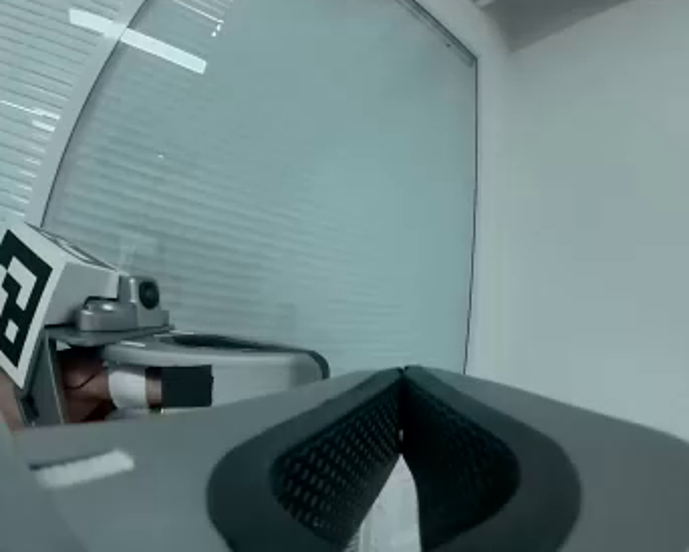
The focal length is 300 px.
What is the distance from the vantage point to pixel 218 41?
594mm

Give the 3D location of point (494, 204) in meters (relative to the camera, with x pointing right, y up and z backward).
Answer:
(0.593, 0.278, -1.086)

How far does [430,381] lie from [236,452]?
6.0cm

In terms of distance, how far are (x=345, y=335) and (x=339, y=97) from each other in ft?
2.102

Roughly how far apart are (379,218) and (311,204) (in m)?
0.204

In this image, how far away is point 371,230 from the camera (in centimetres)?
82.3

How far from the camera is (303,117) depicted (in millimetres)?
714

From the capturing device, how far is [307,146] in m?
0.725

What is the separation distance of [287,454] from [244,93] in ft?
2.530

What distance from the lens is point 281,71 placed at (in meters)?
0.676

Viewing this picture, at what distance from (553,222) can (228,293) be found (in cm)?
114.8

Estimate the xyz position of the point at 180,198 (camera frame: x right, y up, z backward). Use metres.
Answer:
(-0.343, 0.148, -0.601)

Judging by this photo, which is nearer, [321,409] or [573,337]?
[321,409]

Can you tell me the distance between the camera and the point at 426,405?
3.58 inches

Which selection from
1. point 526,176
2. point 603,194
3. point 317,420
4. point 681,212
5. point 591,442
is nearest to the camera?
point 591,442

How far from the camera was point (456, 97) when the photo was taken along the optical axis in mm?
979

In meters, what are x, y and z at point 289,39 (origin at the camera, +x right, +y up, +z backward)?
(-0.177, 0.616, -0.675)

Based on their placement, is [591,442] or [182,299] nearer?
[591,442]

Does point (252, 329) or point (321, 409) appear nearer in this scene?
point (321, 409)

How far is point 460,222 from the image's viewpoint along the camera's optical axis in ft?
3.253

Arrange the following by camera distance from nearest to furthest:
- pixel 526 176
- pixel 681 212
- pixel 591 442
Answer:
1. pixel 591 442
2. pixel 681 212
3. pixel 526 176

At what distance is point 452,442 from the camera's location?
79 millimetres

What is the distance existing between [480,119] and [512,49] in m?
0.691
